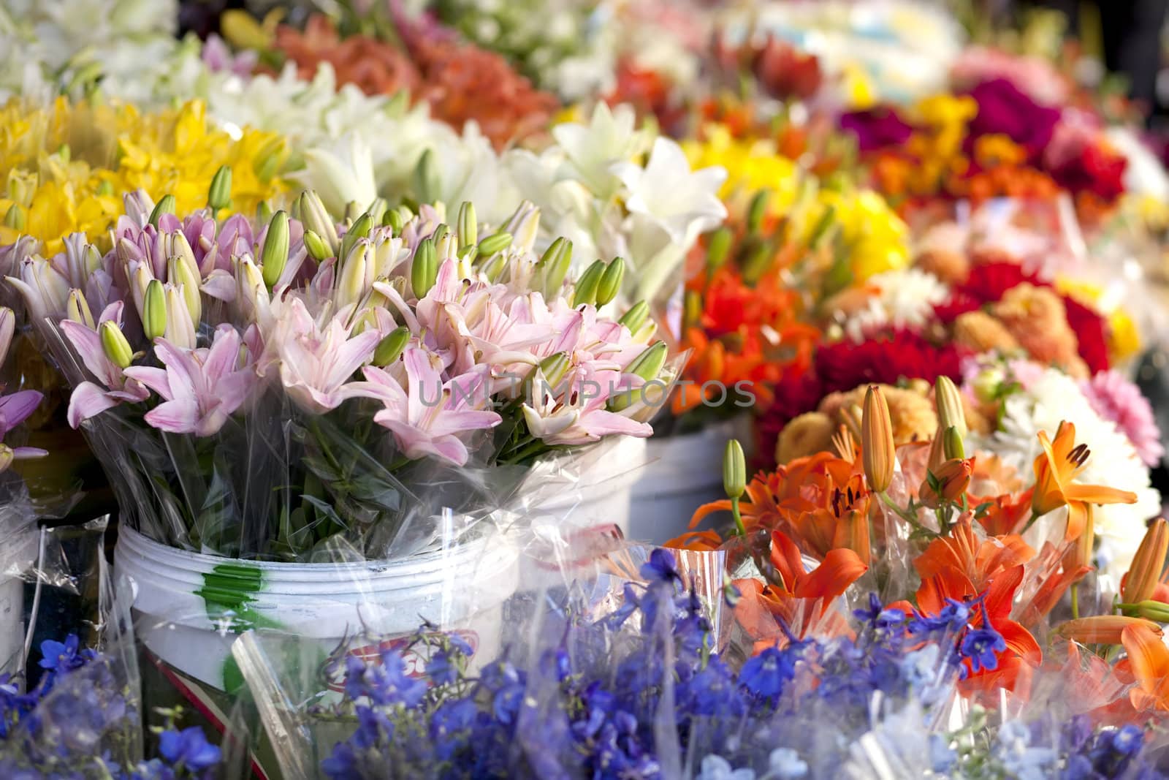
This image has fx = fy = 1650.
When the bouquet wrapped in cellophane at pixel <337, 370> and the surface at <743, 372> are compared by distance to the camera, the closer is the bouquet wrapped in cellophane at pixel <337, 370>.
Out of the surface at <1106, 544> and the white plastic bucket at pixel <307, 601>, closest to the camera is the white plastic bucket at pixel <307, 601>.
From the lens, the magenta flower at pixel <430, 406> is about 3.9 ft away.
